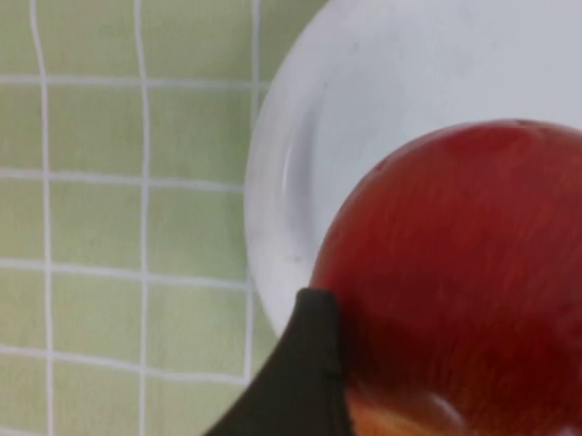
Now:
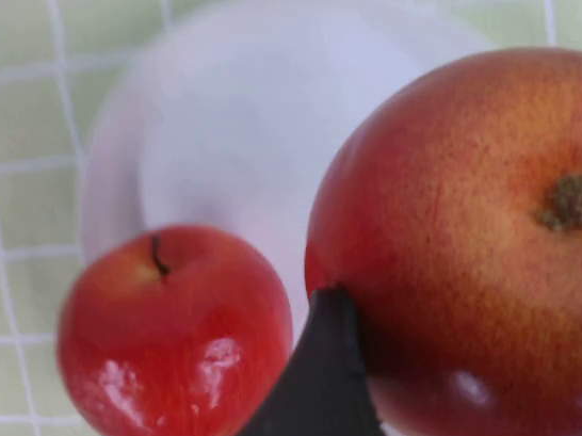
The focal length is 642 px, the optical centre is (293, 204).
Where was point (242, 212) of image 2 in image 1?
hidden
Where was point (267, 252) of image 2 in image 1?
hidden
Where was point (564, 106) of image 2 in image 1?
out of view
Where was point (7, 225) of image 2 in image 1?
[162, 149]
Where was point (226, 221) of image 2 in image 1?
hidden
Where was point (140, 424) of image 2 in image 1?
hidden
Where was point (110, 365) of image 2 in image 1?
hidden
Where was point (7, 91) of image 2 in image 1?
[192, 1]
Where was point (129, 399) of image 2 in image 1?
hidden
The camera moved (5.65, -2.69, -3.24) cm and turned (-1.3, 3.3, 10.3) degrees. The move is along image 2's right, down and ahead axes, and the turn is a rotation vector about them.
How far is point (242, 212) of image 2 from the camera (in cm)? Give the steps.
In image 1: hidden, so can't triangulate
Estimated depth ≈ 26.8 cm
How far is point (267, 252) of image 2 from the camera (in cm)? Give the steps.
In image 1: hidden, so can't triangulate
Estimated depth ≈ 26.8 cm
